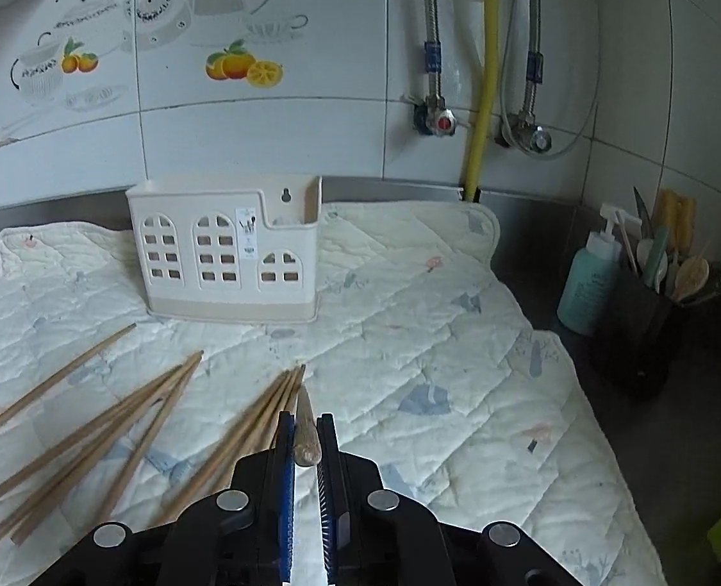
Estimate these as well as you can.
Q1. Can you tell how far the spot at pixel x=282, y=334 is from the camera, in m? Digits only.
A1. 0.387

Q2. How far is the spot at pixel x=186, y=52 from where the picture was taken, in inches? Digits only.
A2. 16.2

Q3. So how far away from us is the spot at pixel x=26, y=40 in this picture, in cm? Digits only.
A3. 33.6

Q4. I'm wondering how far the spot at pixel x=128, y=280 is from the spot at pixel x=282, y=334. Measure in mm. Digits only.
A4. 252

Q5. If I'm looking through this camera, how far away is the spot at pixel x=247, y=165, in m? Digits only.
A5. 0.499

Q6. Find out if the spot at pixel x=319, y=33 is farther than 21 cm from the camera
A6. Yes.

